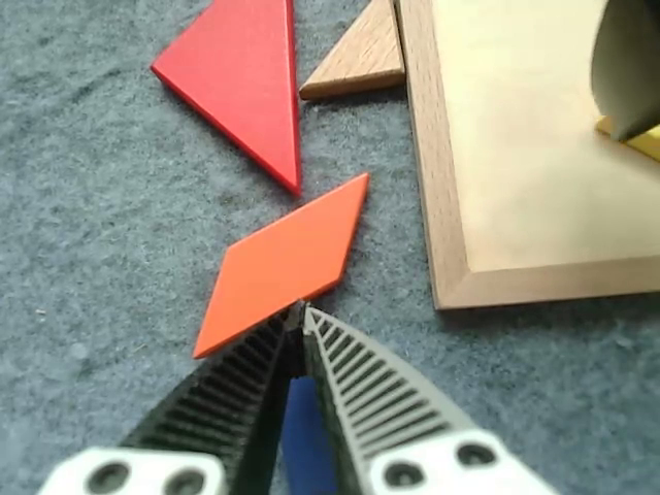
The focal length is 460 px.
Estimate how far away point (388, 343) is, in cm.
13.9
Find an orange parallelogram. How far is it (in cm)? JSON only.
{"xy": [292, 260], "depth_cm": 13.8}
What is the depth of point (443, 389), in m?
0.135
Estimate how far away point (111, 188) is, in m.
0.157
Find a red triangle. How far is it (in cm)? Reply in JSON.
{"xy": [230, 64], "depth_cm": 15.3}
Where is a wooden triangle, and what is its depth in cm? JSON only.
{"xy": [365, 61], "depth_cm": 14.9}
